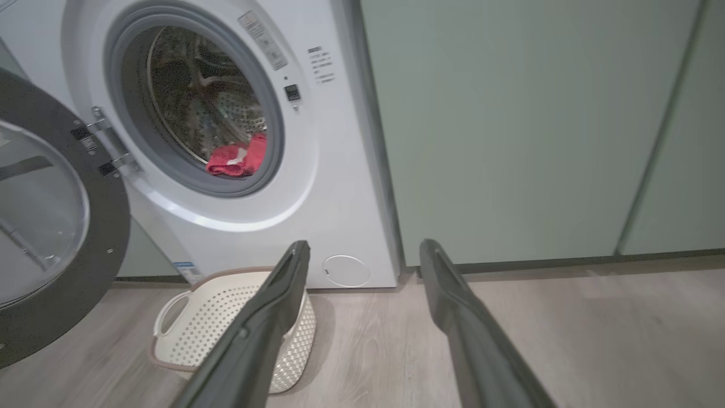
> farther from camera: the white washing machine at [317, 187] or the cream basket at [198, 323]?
the cream basket
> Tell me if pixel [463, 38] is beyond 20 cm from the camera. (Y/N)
Y
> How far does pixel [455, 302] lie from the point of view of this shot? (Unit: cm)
8.1 cm
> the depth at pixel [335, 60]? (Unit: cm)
40.5 cm
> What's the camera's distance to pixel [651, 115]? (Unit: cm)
40.2 cm
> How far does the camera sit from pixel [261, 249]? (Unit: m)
0.686 m
